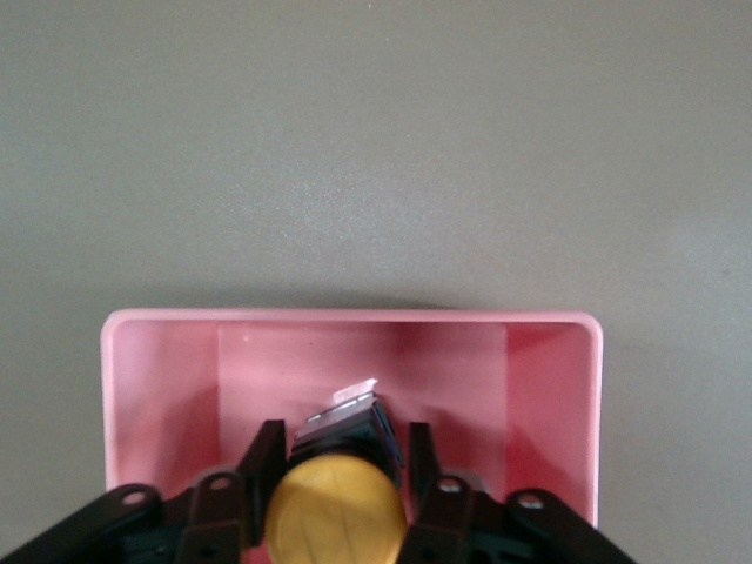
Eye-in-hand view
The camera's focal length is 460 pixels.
Describe the move, relative to the hand, that would put the fingertips at the pink box seen at (353, 317). Measure in inches. Round it. Move the gripper 0 inches to the right, 2 inches up and 1 inch back.
